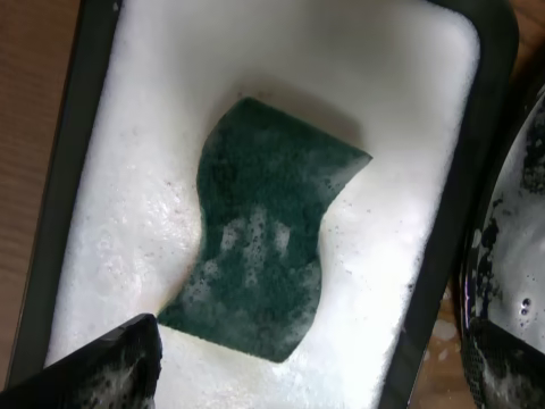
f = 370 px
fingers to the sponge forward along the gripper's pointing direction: 8.0 cm
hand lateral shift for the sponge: 1.9 cm left
